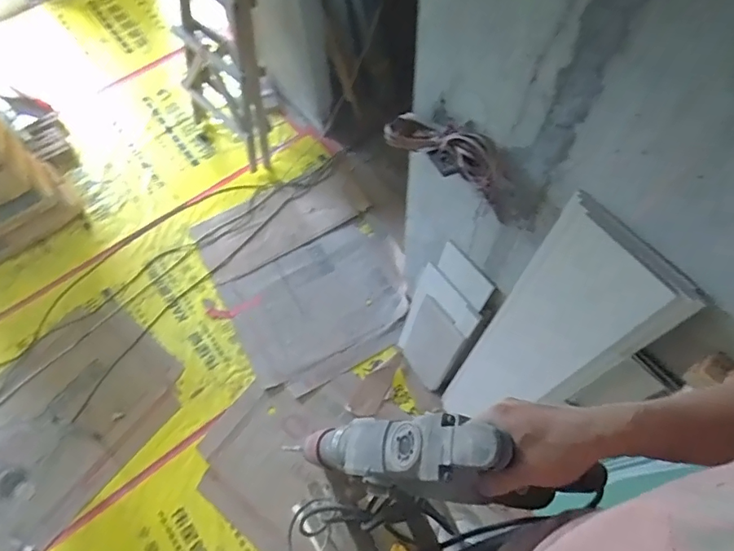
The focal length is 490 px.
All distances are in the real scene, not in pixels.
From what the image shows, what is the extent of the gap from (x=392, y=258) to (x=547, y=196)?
135.1 cm

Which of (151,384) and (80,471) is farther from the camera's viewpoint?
(151,384)

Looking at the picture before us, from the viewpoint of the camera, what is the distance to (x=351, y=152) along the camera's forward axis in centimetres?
256.2

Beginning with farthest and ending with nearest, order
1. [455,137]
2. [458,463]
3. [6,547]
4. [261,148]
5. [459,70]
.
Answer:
[261,148] → [6,547] → [455,137] → [459,70] → [458,463]

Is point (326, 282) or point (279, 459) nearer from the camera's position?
point (279, 459)

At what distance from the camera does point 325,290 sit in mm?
2416

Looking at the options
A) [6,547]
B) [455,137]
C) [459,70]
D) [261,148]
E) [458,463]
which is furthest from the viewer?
[261,148]

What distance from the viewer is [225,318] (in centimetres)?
229.9

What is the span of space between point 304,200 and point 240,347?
31.28 inches

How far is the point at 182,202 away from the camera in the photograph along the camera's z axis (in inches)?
99.30

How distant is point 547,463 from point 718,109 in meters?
0.567

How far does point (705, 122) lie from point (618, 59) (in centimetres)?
15.4

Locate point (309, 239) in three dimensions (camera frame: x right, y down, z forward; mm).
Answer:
(-290, -184, 2470)

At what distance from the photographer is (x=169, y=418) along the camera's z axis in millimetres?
2223

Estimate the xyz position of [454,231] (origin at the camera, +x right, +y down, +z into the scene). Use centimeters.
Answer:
(26.7, -13.6, 148.9)

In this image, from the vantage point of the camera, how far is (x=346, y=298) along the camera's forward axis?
2.381 metres

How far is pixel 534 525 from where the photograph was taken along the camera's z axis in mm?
557

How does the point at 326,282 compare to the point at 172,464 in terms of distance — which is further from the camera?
the point at 326,282

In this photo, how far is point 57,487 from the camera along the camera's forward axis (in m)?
1.966

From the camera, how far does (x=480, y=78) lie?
101.9 cm

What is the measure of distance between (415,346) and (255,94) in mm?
1413

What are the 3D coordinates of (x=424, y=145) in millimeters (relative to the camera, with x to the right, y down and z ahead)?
(146, -328, 1228)

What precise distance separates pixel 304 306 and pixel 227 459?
30.15 inches
